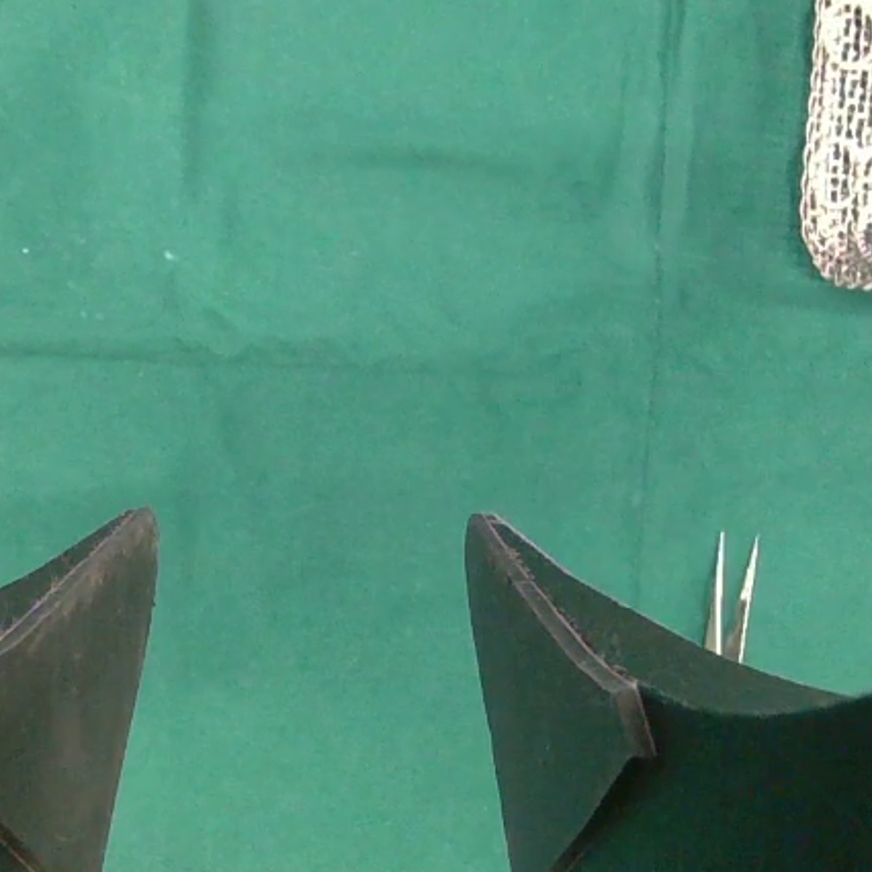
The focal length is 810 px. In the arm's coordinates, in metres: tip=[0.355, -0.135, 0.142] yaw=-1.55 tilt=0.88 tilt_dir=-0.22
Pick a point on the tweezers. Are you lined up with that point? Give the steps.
Tweezers: pixel (742, 615)
Where the gripper would land if it went straight down: (222, 477)
Gap right in the picture ≈ 0.212 m
Gap up in the picture ≈ -0.061 m
Picture right, in the arm's axes = (cos(yaw), sin(yaw)) = (cos(-1.55), sin(-1.55)) = (0.021, -1.000)
Picture up, in the arm's axes = (-sin(yaw), cos(yaw)) = (1.000, 0.021)
Move = gap right × picture right + gap up × picture up = 0.212 × (0.021, -1.000) + (-0.061) × (1.000, 0.021) = (-0.057, -0.213) m
Goal = tip + move = (0.355, -0.135) + (-0.057, -0.213) = (0.298, -0.348) m
Length of the move = √((-0.057)² + (-0.213)²) = 0.220 m
Lined up (within 0.02 m)? 0.220 ≥ 0.02, so no
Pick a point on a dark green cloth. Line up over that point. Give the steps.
Dark green cloth: pixel (324, 246)
Where the gripper would land if it went straight down: (222, 477)
Gap right in the picture ≈ 0.034 m
Gap up in the picture ≈ 0.077 m
Picture right, in the arm's axes = (cos(yaw), sin(yaw)) = (cos(-1.55), sin(-1.55)) = (0.021, -1.000)
Picture up, in the arm's axes = (-sin(yaw), cos(yaw)) = (1.000, 0.021)
Move = gap right × picture right + gap up × picture up = 0.034 × (0.021, -1.000) + 0.077 × (1.000, 0.021) = (0.078, -0.032) m
Goal = tip + move = (0.355, -0.135) + (0.078, -0.032) = (0.433, -0.167) m
Length of the move = √(0.078² + (-0.032)²) = 0.084 m
Already lined up (within 0.02 m)? 0.084 ≥ 0.02, so no
